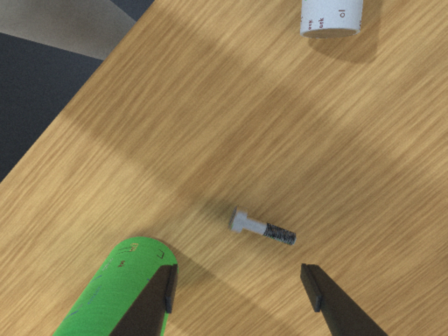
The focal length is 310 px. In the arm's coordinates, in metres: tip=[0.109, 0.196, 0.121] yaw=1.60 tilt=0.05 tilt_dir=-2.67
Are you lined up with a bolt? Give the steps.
Bolt: pixel (258, 227)
Spot straight below the gripper: (232, 193)
Gap right in the image ≈ 0.018 m
Gap up in the image ≈ -0.020 m
Image right, in the arm's axes = (cos(yaw), sin(yaw)) = (cos(1.60), sin(1.60)) = (-0.029, 1.000)
Image up, in the arm's axes = (-sin(yaw), cos(yaw)) = (-1.000, -0.029)
Move = gap right × image right + gap up × image up = 0.018 × (-0.029, 1.000) + (-0.020) × (-1.000, -0.029) = (0.019, 0.019) m
New position = tip + move = (0.109, 0.196) + (0.019, 0.019) = (0.128, 0.215) m
Distance to move = √(0.019² + 0.019²) = 0.027 m
Lined up (within 0.02 m)? 0.027 ≥ 0.02, so no
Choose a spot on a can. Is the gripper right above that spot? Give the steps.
Can: pixel (115, 287)
Spot straight below the gripper: (232, 193)
Gap right in the image ≈ -0.063 m
Gap up in the image ≈ -0.032 m
Image right, in the arm's axes = (cos(yaw), sin(yaw)) = (cos(1.60), sin(1.60)) = (-0.029, 1.000)
Image up, in the arm's axes = (-sin(yaw), cos(yaw)) = (-1.000, -0.029)
Move = gap right × image right + gap up × image up = -0.063 × (-0.029, 1.000) + (-0.032) × (-1.000, -0.029) = (0.034, -0.062) m
New position = tip + move = (0.109, 0.196) + (0.034, -0.062) = (0.143, 0.134) m
Distance to move = √(0.034² + (-0.062)²) = 0.071 m
Lined up (within 0.02 m)? 0.071 ≥ 0.02, so no
